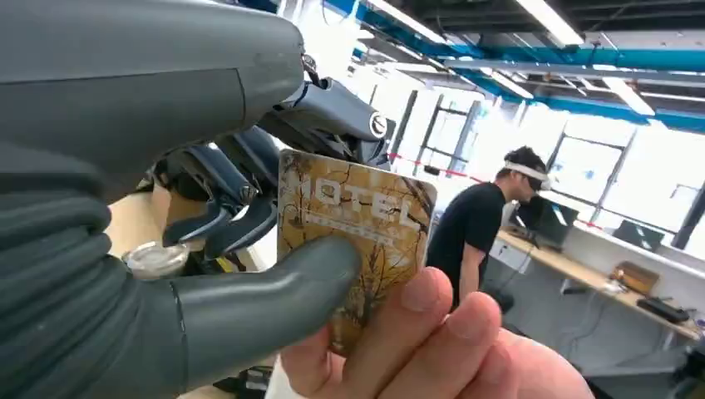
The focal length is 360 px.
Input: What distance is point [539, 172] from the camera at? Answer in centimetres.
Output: 168.4 centimetres
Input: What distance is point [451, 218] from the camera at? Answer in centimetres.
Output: 177.1 centimetres
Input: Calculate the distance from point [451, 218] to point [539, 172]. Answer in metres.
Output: 0.453 metres
